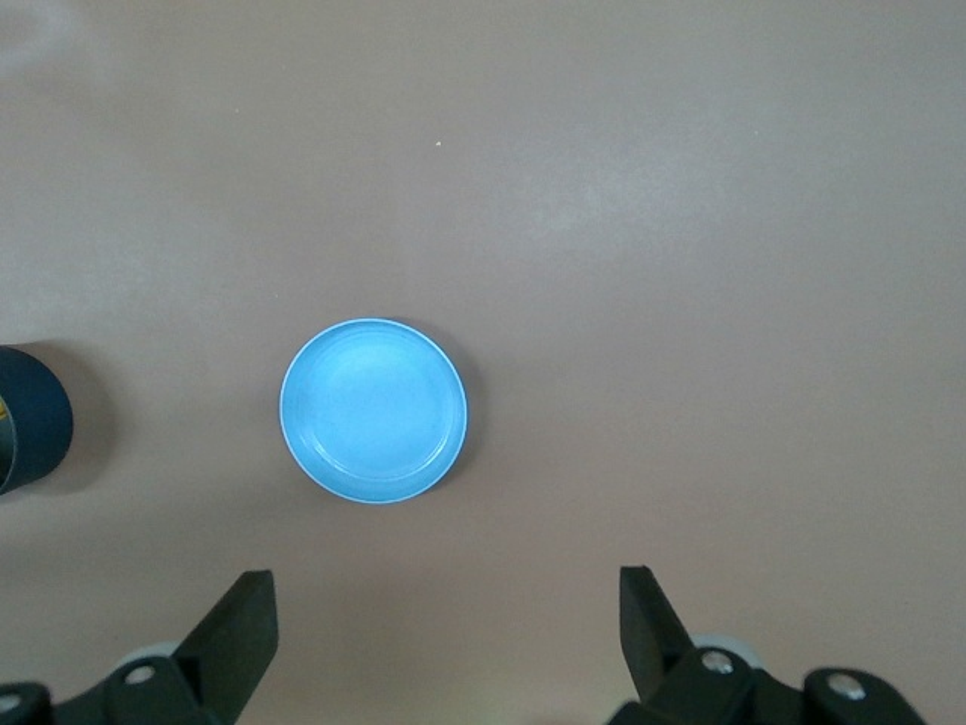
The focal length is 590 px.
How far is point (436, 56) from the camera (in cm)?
57.7
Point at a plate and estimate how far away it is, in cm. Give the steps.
Position in the image: (373, 411)
Edge pixels: (279, 411), (467, 411)
Size in the image = 467 − 279 = 188 px
Real size ≈ 19.7 cm
Distance from the camera = focal length × real size / size in the image = 590 × 19.7 / 188 = 61.8 cm
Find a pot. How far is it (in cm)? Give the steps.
Position in the image: (29, 438)
Edge pixels: (36, 358), (36, 481)
Size in the image = 481 − 358 = 123 px
Real size ≈ 13.2 cm
Distance from the camera = focal length × real size / size in the image = 590 × 13.2 / 123 = 63.3 cm
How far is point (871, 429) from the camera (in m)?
0.606
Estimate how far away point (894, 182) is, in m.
0.570
